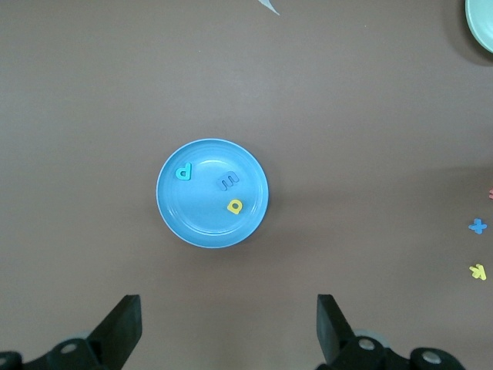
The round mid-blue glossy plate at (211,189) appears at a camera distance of 0.546 meters.
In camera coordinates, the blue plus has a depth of 0.566 meters.
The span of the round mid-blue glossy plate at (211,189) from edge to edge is 0.196 meters.
